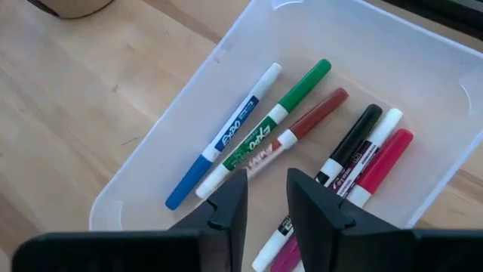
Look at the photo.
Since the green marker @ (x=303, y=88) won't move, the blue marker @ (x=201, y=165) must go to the right in the image to meet it.
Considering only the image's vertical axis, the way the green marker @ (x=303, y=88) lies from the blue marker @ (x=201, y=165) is up.
